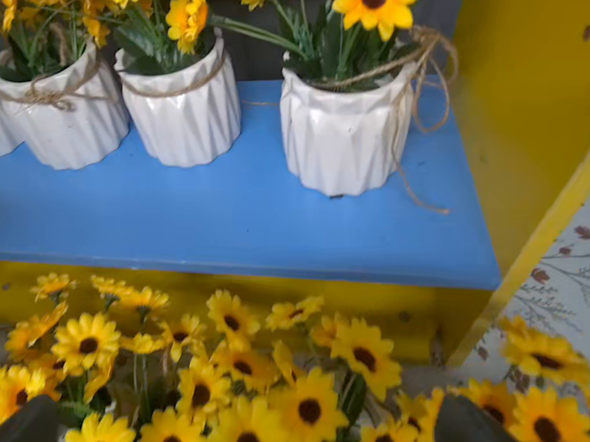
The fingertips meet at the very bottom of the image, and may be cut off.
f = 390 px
What lateral correction lines the TCP up with the white ribbed pot at (190, 123)? A rough figure will do. Don't use digits. Answer: Left by five centimetres.
Exercise: find the lateral displacement from the fingertips to the blue board at (225, 216). A rough figure will do. Don't use digits. Answer: Left by two centimetres.
38 centimetres forward along the gripper axis — would that still leave it short of the white ribbed pot at (190, 123)? Answer yes or no. Answer: No.
